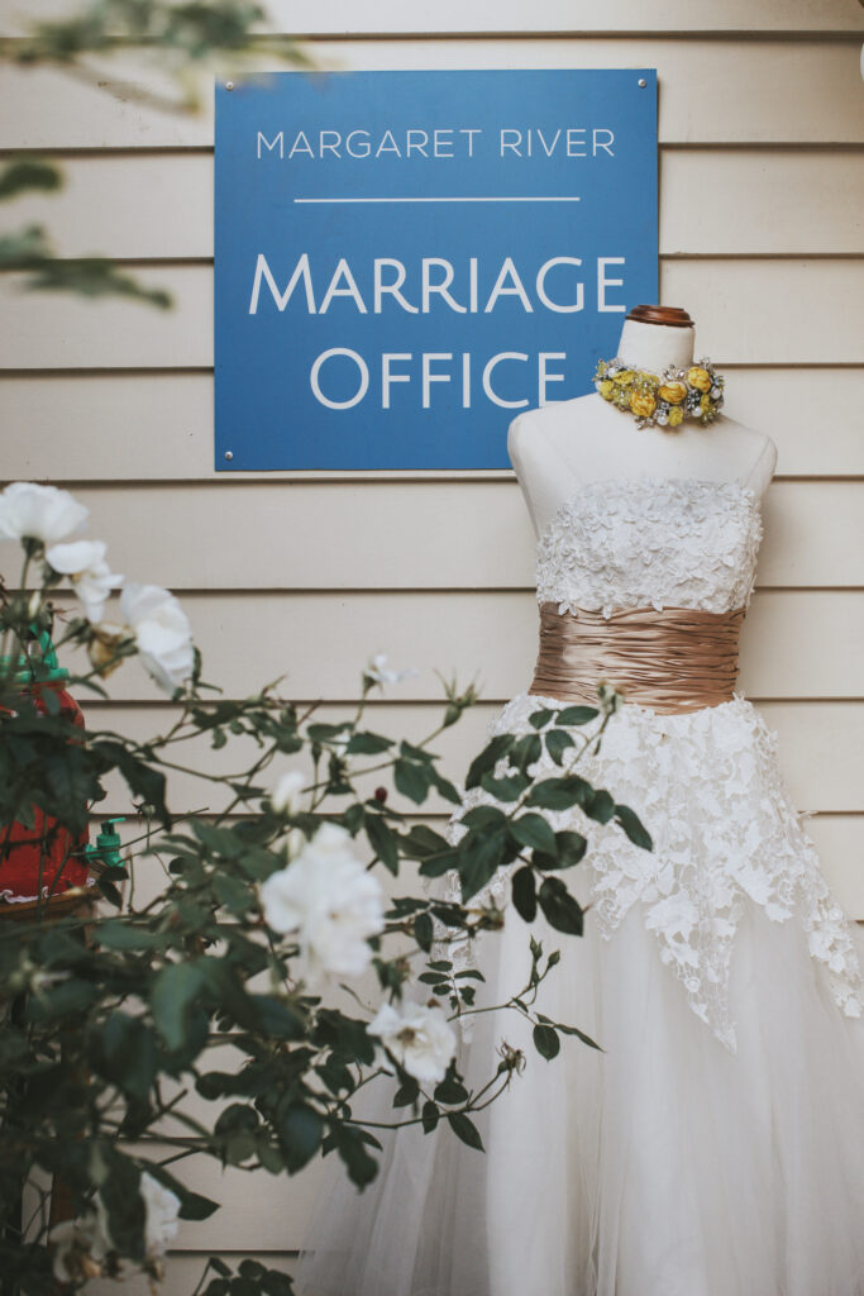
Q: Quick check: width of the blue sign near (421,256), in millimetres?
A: 649 mm
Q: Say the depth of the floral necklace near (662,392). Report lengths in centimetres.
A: 224.0 cm
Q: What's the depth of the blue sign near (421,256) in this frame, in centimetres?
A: 252.3 cm
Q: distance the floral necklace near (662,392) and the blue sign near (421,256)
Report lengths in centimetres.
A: 48.9 cm
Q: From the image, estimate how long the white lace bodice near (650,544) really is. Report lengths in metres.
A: 0.286 m
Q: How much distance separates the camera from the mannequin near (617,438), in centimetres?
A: 226.0 cm
